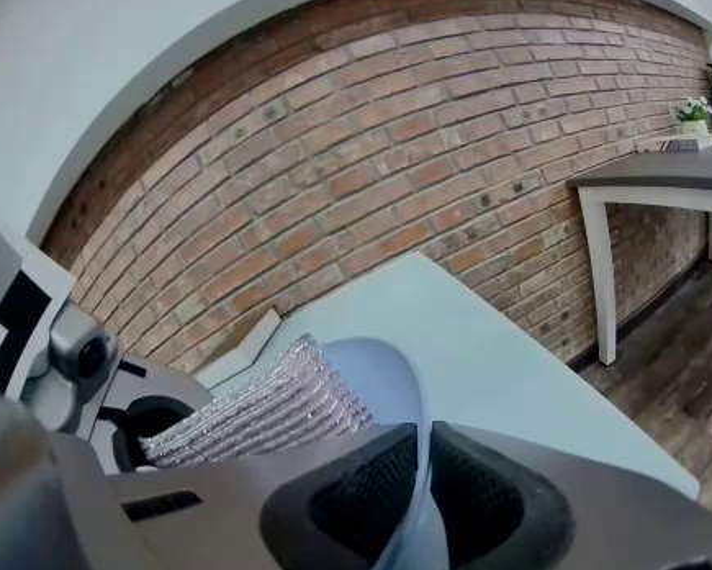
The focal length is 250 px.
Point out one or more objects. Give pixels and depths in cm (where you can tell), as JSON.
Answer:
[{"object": "plate", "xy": [395, 415]}, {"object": "brick wall", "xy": [388, 159], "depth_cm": 55.8}, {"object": "scrubber", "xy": [259, 411]}]

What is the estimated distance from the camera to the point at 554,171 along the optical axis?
52.8cm

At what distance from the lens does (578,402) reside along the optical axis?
9.2 centimetres

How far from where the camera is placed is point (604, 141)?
48.0cm

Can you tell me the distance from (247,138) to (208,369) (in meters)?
0.509

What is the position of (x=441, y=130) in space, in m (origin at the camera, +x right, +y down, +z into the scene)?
(0.188, -0.385, 0.531)

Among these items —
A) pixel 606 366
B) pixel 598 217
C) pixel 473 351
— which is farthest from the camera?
pixel 606 366

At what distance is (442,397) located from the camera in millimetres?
162

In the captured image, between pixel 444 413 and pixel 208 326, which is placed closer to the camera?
pixel 444 413

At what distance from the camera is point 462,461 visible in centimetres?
6.8

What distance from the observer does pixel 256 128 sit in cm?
55.0

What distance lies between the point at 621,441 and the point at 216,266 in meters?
0.763

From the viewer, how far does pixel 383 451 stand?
78mm

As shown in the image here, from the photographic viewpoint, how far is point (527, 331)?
663mm

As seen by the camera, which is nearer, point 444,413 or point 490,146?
point 444,413

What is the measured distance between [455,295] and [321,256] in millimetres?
408

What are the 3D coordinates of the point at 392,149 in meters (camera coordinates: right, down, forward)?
(0.072, -0.322, 0.552)

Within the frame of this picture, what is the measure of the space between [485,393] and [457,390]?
0.022m
